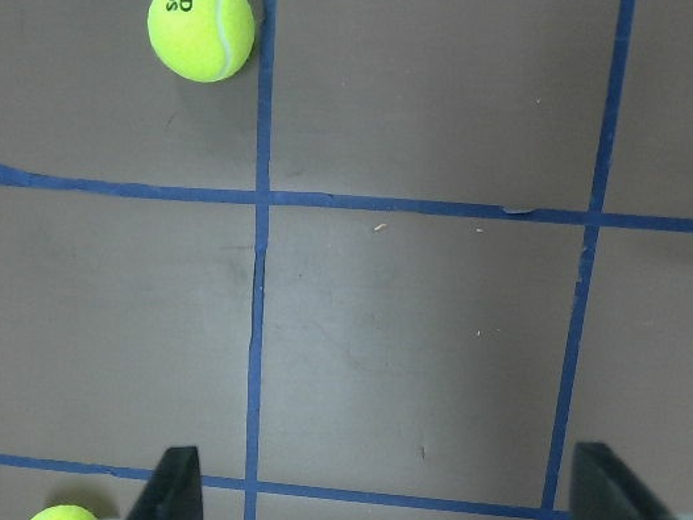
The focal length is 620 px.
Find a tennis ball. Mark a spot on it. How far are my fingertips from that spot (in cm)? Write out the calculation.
Where the fingertips would meet: pixel (385, 455), depth ≈ 15.9 cm
Tennis ball: pixel (200, 30), depth ≈ 36.9 cm
Forward = object depth - fingertip depth = 36.9 - 15.9 = 21.0 cm
Right of the fingertips ≈ -9.6 cm
Down from the fingertips ≈ -20.3 cm
Total distance = √(forward² + right² + down²) = √(21.0² + (-9.6)² + (-20.3)²) = 30.7 cm
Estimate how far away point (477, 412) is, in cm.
47.6
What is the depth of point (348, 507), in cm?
50.3
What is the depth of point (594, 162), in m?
0.426
